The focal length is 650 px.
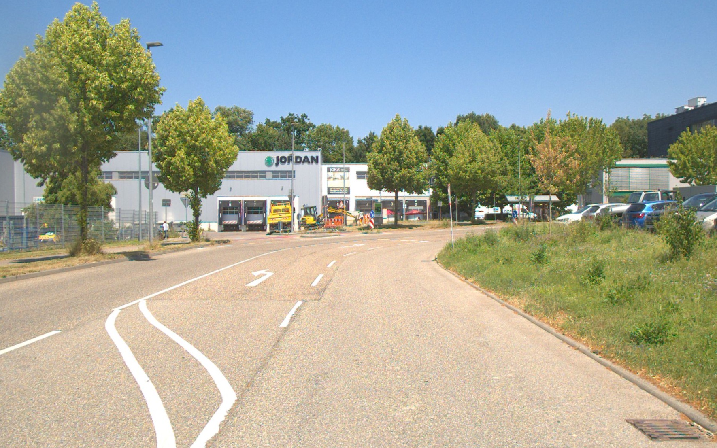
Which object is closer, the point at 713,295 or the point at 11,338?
the point at 11,338

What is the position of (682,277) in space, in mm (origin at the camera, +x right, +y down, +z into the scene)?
(5631, 890, 11239)

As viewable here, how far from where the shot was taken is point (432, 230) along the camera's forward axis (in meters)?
56.3

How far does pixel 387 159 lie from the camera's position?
6201 cm

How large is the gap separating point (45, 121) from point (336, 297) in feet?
38.9

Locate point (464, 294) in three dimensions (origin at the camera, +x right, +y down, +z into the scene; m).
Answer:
(2.20, 1.39, 13.42)

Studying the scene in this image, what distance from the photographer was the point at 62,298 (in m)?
12.3

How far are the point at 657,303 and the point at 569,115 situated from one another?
5082cm

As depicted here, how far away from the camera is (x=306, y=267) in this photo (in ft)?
67.9

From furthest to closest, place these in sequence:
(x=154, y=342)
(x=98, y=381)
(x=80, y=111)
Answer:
1. (x=80, y=111)
2. (x=154, y=342)
3. (x=98, y=381)

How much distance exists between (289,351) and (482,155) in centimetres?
5557

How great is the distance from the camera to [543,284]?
13049mm

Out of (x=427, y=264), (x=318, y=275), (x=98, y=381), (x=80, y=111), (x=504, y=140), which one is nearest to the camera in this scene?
(x=98, y=381)

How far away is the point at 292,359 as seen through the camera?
281 inches

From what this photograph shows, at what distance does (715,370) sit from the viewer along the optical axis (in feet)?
19.4

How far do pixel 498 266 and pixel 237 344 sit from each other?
10484mm

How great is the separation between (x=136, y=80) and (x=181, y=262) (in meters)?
5.80

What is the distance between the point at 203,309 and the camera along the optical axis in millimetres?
10976

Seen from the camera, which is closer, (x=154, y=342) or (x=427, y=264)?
(x=154, y=342)

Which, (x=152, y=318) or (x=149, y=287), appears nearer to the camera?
(x=152, y=318)

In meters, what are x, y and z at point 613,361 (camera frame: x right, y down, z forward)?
(2.74, 1.41, 6.98)

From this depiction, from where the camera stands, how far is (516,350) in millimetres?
7688

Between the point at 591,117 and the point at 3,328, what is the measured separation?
2207 inches
